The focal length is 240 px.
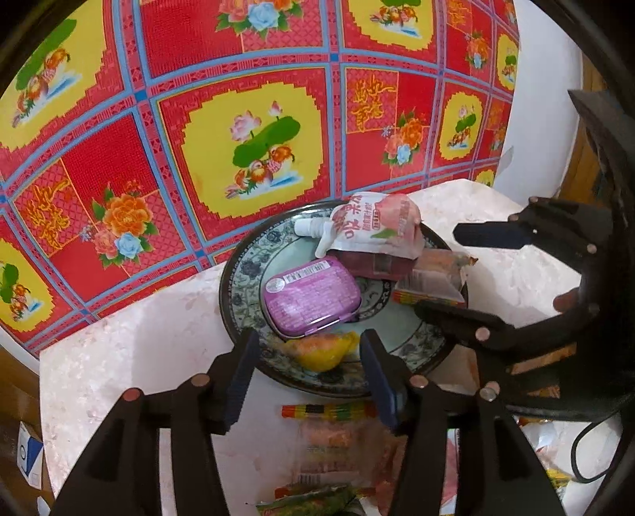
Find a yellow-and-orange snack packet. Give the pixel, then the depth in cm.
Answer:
(324,351), 12.1 cm

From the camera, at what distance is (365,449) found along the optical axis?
8.9 centimetres

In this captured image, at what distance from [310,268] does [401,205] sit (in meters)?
0.087

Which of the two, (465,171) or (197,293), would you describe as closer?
(197,293)

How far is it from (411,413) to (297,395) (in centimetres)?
7.7

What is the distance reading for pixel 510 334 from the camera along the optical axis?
0.076 metres

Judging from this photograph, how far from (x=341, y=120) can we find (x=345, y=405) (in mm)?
216

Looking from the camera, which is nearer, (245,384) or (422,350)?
(245,384)

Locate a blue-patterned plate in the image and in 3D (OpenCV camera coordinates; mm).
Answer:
(242, 294), at (-46, 17, 166)

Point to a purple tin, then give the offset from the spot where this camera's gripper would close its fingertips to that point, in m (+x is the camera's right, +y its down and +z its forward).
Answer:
(312, 296), offset (0.003, -0.019, 0.016)

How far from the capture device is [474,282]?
0.547 feet

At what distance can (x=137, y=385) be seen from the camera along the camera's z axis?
0.126m

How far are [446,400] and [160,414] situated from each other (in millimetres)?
98

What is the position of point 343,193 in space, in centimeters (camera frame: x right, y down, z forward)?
(3.8, -8.0, 24.1)

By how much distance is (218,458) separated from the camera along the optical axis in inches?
3.87

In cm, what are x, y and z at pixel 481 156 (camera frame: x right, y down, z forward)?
(31.5, -20.5, 32.0)

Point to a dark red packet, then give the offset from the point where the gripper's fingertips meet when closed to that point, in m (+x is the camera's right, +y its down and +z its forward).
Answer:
[377,264], offset (0.048, -0.039, 0.029)

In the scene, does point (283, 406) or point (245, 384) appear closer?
point (245, 384)

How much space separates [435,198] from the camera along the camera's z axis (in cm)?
25.1

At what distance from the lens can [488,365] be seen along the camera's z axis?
77mm

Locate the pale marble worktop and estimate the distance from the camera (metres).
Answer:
(131, 357), 0.141 metres

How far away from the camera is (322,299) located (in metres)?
0.145

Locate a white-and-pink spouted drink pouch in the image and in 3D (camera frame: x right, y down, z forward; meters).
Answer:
(369, 230), at (0.043, -0.027, 0.162)
